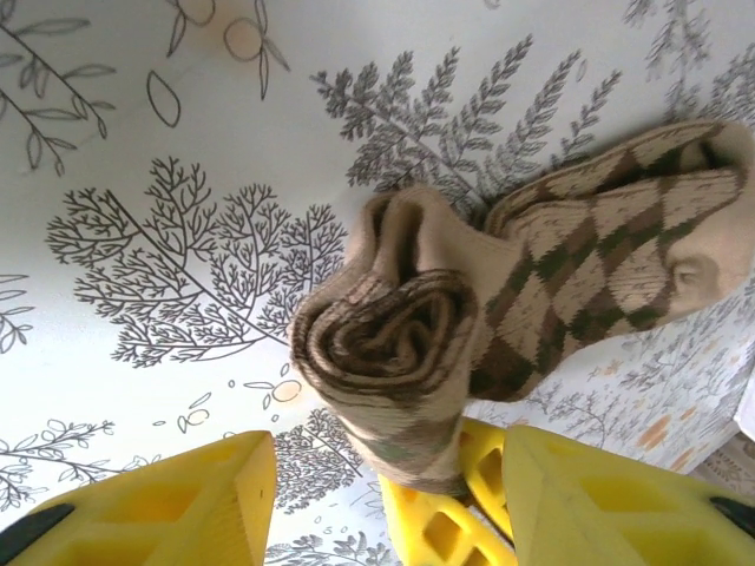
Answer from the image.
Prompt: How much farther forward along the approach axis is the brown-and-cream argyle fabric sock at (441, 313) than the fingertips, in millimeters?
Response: 25

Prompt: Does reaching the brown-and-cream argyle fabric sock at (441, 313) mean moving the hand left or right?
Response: right

